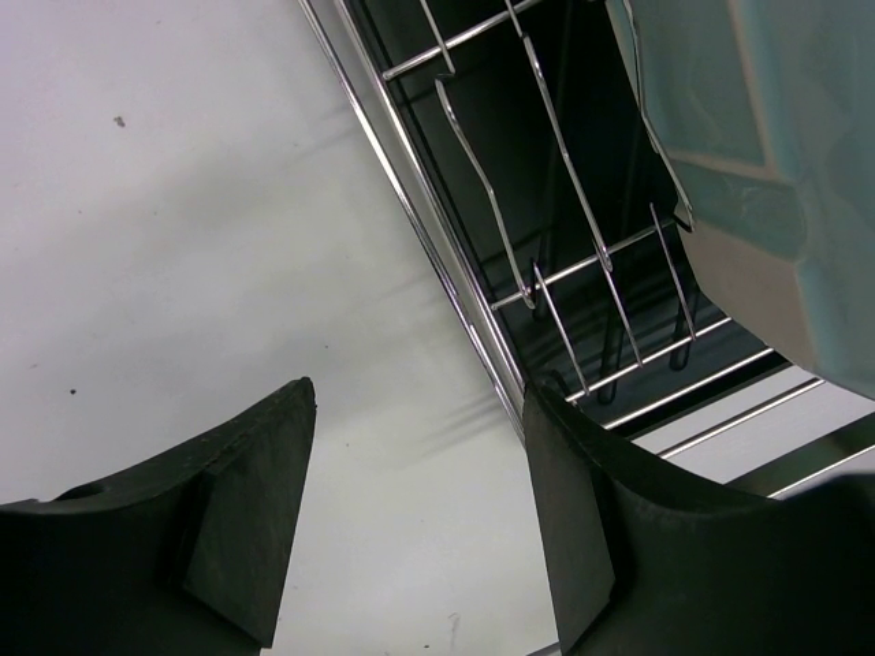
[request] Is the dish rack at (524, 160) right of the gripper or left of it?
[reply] right
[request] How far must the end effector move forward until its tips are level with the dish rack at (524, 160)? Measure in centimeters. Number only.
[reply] 14.7
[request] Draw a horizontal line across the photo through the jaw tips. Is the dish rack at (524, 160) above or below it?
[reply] above
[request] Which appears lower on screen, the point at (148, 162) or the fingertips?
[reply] the fingertips
